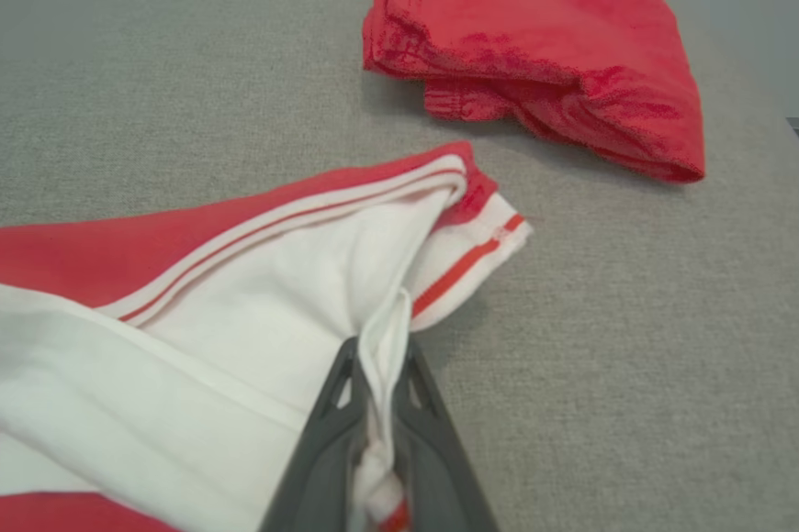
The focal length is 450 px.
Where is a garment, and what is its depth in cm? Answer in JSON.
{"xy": [576, 65], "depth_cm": 17.5}
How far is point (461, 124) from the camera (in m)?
0.220
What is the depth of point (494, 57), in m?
0.182
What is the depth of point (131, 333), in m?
0.140
